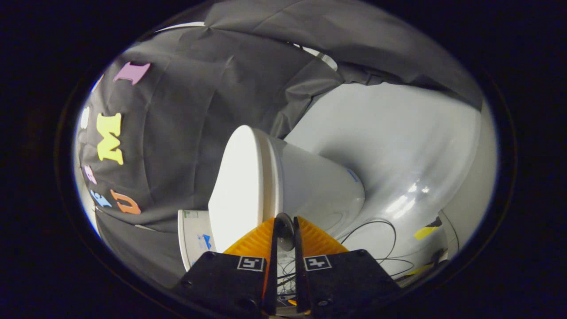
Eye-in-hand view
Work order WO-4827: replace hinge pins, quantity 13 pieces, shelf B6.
Input: Need depth of the spot at (194, 149) from the camera. Round it.
Output: 31 inches
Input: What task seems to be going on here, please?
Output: Approaching or handling an object with a gripper
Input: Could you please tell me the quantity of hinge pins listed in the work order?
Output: 13 pieces
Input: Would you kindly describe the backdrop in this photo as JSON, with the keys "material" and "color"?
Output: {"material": "fabric", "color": "black or dark grey"}
Input: How far is the spot at (236, 114) from me, looking through this camera? Round it.
Output: 32 inches
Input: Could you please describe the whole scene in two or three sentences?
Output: A wide, round camera view shows a smooth white object with a rounded, lid-like face in front of a two-fingered gripper. Dark fabric hangs behind it with colorful letters attached, and a shiny grey surface lies to the right. Some thin dark cables are visible near the bottom.
Input: The spot at (302, 79) or the point near (195, 239), which one's closer?
Output: the point near (195, 239)
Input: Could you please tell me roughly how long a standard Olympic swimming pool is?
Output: 50 metres
